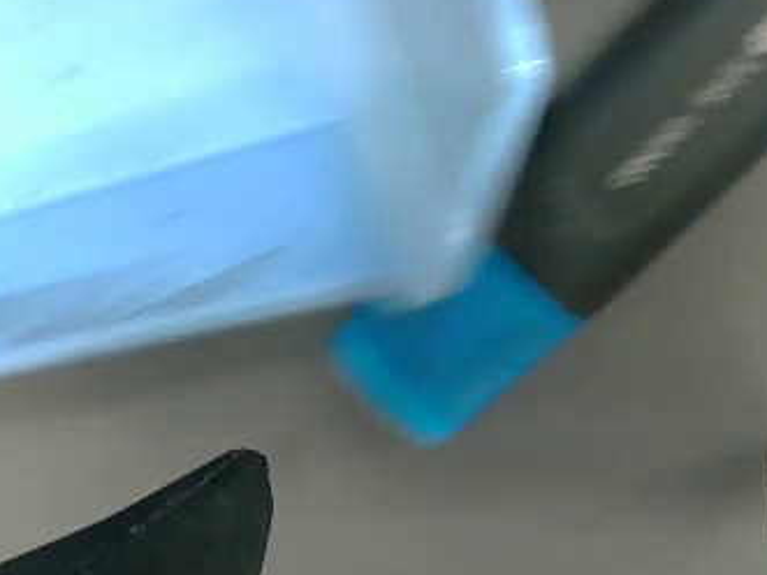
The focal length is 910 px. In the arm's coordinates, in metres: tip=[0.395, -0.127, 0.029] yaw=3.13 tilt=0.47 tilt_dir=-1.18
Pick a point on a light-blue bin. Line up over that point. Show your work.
Light-blue bin: pixel (126, 73)
Spot straight below the gripper: (531, 441)
Gap right in the picture ≈ -0.062 m
Gap up in the picture ≈ 0.062 m
Picture right, in the arm's axes = (cos(yaw), sin(yaw)) = (cos(3.13), sin(3.13)) = (-1.000, 0.012)
Picture up, in the arm's axes = (-sin(yaw), cos(yaw)) = (-0.012, -1.000)
Move = gap right · picture right + gap up · picture up = -0.062 · (-1.000, 0.012) + 0.062 · (-0.012, -1.000) = (0.061, -0.063) m
New position = tip + move = (0.395, -0.127) + (0.061, -0.063) = (0.456, -0.190) m
Distance to move = √(0.061² + (-0.063)²) = 0.088 m
Already lined up (within 0.02 m)? 0.088 ≥ 0.02, so no
